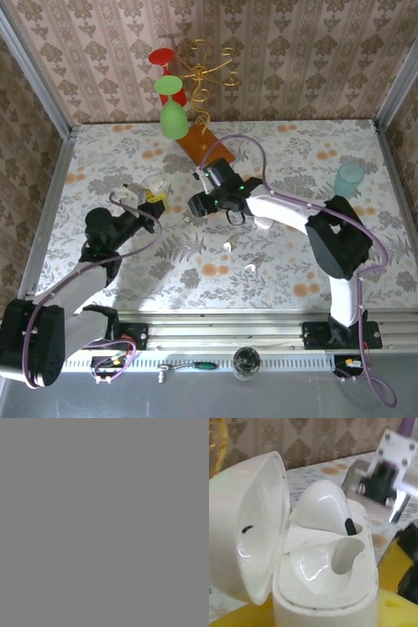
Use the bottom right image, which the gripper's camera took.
<question>How wide must the gripper open to fit around the seated earbud near [323, 502] (cm)?</question>
<answer>1.3</answer>
